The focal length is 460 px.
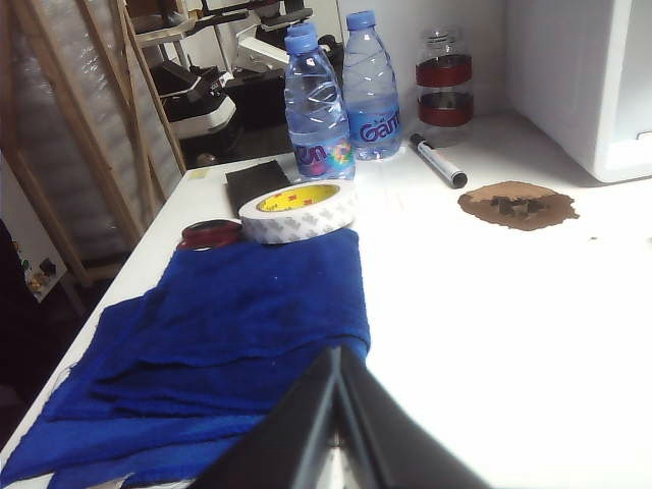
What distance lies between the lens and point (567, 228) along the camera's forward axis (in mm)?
392

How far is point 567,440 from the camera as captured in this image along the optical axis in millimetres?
245

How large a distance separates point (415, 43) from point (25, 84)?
108.4 cm

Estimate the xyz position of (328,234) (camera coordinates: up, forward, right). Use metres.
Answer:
(0.010, 0.418, -0.006)

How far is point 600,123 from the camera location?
41.3cm

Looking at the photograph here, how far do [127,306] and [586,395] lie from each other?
36.5 cm

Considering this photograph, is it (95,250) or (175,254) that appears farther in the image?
(95,250)

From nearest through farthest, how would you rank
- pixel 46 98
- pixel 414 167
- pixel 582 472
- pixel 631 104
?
pixel 582 472, pixel 631 104, pixel 414 167, pixel 46 98

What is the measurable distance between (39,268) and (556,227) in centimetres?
133.7

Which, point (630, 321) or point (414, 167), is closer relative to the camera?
point (630, 321)

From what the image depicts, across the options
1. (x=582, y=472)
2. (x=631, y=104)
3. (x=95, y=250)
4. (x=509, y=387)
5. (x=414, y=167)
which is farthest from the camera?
(x=95, y=250)

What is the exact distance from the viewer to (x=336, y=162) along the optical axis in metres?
0.521

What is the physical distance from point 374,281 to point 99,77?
1.332 m

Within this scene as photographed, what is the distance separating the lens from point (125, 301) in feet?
1.399

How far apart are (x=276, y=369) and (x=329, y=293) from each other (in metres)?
0.073

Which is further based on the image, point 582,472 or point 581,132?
point 581,132

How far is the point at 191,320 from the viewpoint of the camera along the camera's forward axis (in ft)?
1.191

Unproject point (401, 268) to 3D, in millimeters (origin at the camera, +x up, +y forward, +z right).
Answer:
(-19, 391, 57)

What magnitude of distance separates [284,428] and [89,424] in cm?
32.1

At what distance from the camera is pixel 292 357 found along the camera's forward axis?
0.316 meters

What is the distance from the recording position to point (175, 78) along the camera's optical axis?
226.5cm

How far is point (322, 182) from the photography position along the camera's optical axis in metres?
0.488

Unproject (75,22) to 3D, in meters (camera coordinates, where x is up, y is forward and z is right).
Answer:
(0.614, 1.273, -0.712)
